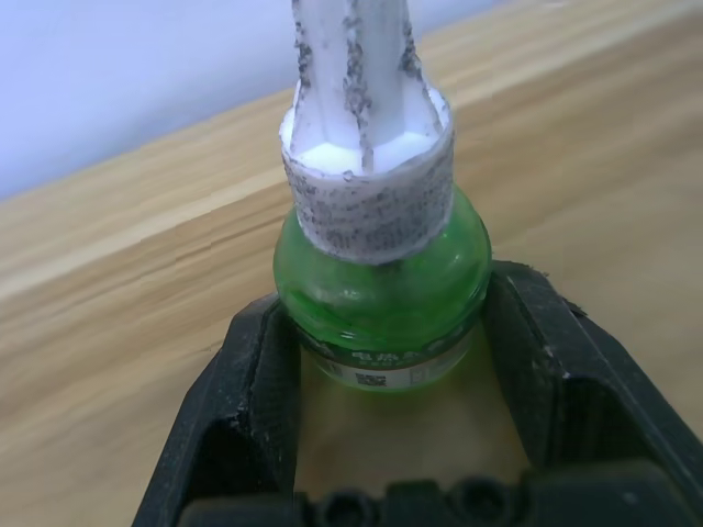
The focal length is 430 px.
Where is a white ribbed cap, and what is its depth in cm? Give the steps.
Location: (367, 129)
Opposite edges: (280, 132), (453, 132)
Size in pixels = 453 - 280 = 173 px
True size ≈ 2.5 cm
Depth = focal length · true size / size in pixels = 430 · 2.5 / 173 = 6.2 cm
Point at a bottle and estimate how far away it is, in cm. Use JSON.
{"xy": [381, 258], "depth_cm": 6.6}
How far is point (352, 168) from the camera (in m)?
0.06
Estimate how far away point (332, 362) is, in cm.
8.2
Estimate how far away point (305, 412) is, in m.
0.09
